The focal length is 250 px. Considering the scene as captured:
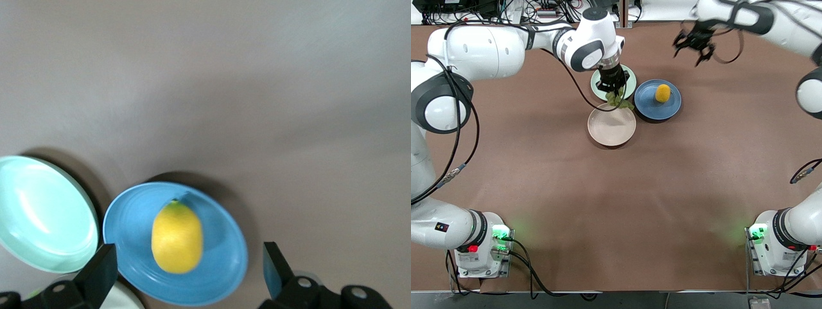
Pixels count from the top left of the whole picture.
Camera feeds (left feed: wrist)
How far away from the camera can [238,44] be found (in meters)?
0.254

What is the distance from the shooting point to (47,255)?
1.359ft

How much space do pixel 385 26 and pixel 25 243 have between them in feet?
1.861

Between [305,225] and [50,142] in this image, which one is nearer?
[305,225]

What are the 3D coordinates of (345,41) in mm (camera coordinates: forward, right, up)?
(231, 130, 108)

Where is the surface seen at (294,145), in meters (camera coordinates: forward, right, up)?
(0.275, 0.097, 0.011)

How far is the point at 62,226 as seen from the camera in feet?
1.281

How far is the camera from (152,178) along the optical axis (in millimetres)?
333

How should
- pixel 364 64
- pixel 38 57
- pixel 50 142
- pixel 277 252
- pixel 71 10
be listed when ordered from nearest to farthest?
pixel 277 252
pixel 364 64
pixel 71 10
pixel 38 57
pixel 50 142

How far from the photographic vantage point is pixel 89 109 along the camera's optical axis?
31.9cm

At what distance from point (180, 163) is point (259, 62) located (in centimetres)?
14.9

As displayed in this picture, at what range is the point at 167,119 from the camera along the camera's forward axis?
0.300 m

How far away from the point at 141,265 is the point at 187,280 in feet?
0.244

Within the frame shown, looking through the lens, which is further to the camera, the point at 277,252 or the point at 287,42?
the point at 287,42

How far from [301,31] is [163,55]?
14.4 centimetres

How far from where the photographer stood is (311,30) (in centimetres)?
23.5

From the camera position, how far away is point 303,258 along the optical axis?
1.056 feet
